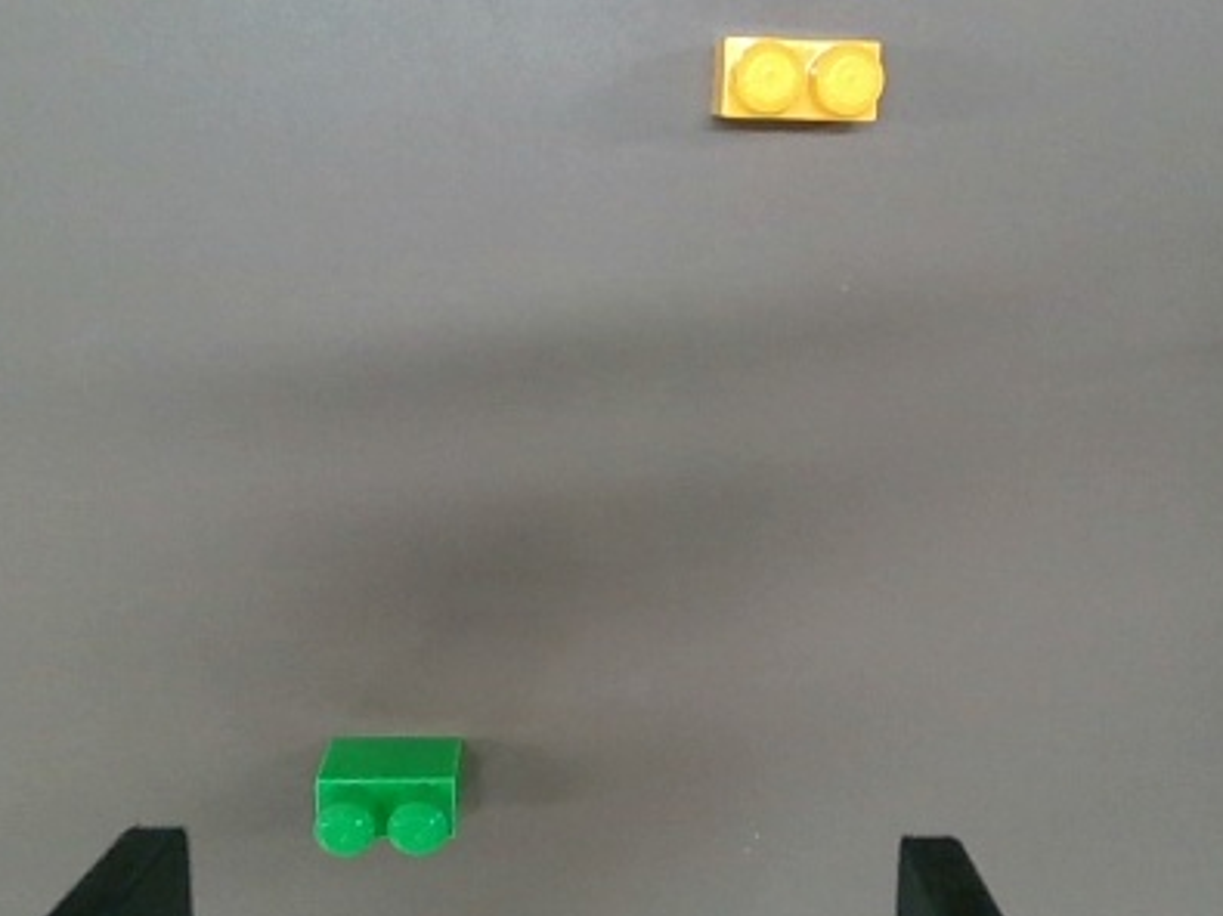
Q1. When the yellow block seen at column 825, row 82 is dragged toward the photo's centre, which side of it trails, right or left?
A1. right

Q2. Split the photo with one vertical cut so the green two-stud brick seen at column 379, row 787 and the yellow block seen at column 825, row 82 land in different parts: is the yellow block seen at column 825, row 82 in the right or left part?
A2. right

